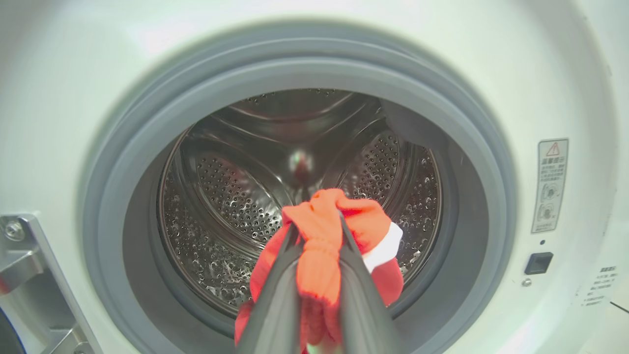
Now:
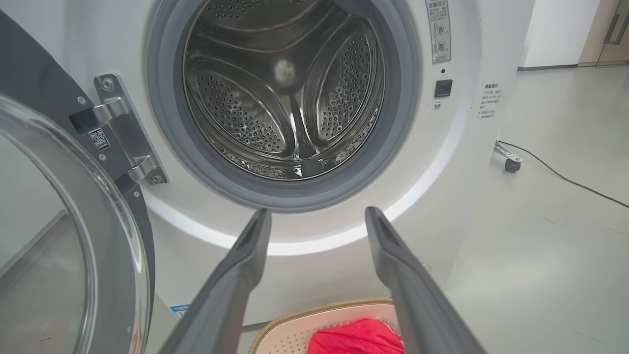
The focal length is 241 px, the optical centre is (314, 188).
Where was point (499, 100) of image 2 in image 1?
[612, 284]
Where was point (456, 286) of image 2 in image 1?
out of view
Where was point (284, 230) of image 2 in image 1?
out of view
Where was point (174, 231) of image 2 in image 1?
out of view
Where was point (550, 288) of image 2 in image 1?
out of view
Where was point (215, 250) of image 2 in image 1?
out of view
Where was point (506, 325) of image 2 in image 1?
out of view
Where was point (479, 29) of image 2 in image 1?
[606, 196]
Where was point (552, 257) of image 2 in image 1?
out of view
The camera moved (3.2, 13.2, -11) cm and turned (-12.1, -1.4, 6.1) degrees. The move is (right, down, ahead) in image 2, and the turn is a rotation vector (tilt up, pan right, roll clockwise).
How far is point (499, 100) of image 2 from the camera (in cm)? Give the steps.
Same point in image 1: (612, 284)
Lens distortion: too large to triangulate
Estimated depth: about 30.9 cm
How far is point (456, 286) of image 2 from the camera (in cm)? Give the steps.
Same point in image 1: out of view, so can't triangulate
Estimated depth: about 63.1 cm
